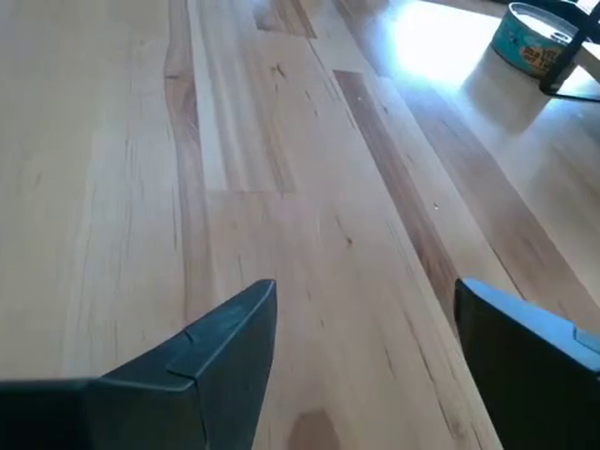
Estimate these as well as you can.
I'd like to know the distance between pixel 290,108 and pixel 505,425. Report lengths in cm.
19 centimetres
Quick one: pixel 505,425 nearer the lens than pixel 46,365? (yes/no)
yes
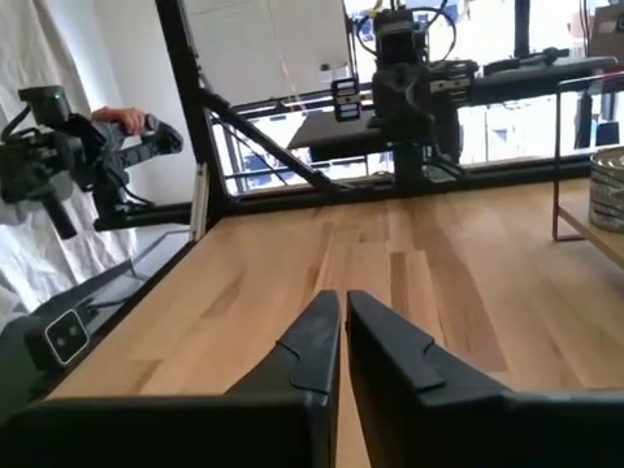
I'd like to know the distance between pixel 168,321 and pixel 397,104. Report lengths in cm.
38 centimetres
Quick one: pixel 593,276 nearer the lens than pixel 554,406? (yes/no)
no
